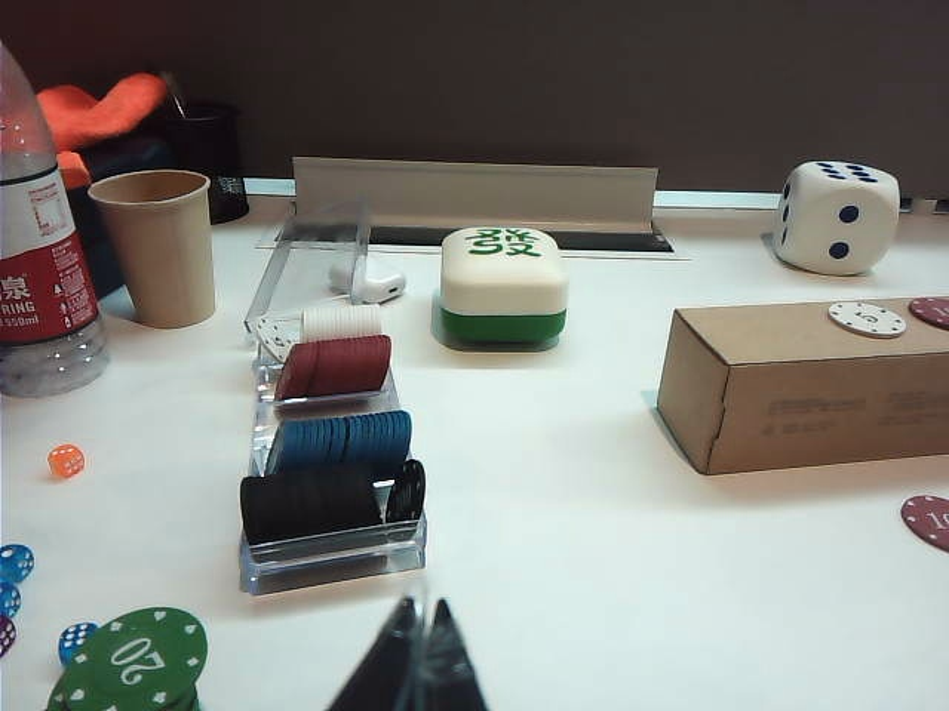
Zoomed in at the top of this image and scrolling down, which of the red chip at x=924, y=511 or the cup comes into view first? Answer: The cup
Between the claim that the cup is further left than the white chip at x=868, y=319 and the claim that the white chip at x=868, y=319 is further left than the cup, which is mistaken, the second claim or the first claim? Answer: The second claim
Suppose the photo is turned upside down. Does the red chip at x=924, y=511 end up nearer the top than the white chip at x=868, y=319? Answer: Yes
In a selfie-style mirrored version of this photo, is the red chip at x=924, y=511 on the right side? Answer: No
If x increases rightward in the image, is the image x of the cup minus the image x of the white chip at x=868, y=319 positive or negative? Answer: Negative
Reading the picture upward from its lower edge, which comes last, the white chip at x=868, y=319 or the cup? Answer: The cup
